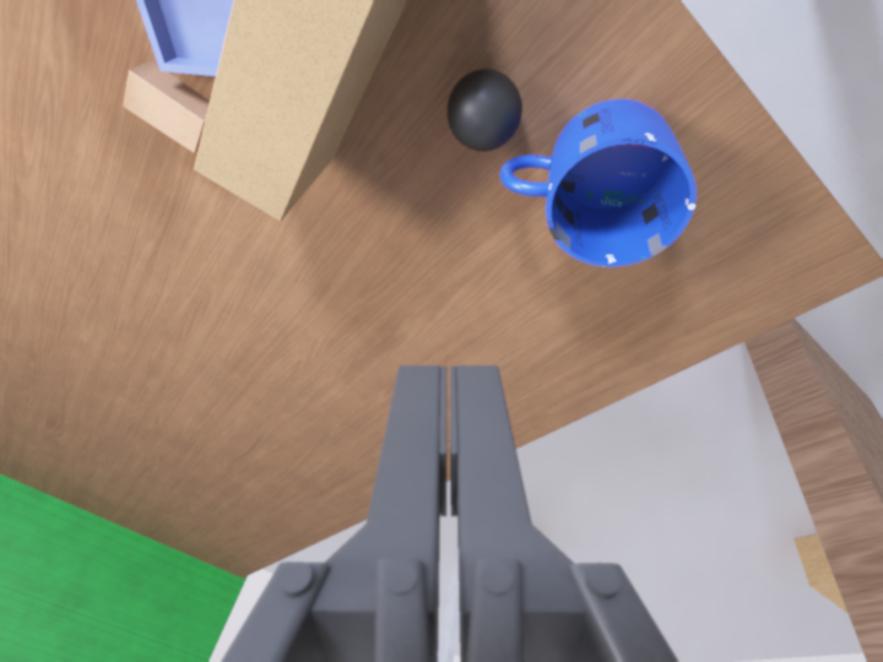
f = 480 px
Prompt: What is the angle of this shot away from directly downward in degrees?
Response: About 44 degrees

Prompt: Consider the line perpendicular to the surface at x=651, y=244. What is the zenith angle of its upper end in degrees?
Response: About 89 degrees

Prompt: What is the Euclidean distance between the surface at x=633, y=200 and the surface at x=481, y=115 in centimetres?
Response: About 16.1 cm

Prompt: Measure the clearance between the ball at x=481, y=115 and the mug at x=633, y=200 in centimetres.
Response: About 1.2 cm

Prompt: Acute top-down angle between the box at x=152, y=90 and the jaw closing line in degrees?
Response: About 35 degrees

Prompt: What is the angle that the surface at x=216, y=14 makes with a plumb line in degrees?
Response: About 90 degrees

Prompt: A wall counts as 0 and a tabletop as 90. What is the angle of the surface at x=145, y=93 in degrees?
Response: About 90 degrees

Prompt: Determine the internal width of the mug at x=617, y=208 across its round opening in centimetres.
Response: About 9.2 cm

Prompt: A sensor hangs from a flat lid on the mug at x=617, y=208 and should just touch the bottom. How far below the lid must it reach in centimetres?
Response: About 8.0 cm

